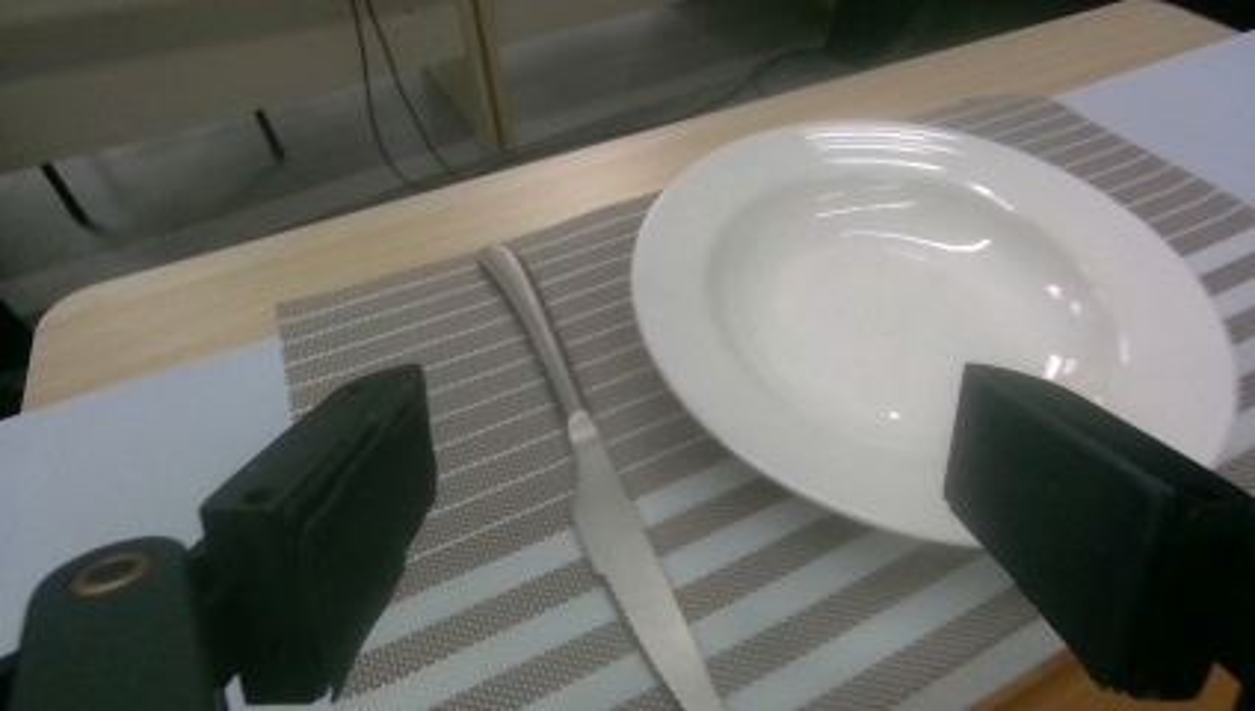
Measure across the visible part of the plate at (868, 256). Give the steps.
Physical span ≈ 20.5 cm
Opposite edges: (633, 259), (1233, 409)
Span in the image = √((1233 − 633)² + (409 − 259)²) = 618 px
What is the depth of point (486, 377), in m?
0.256
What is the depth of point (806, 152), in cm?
29.5
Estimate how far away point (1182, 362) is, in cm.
22.0
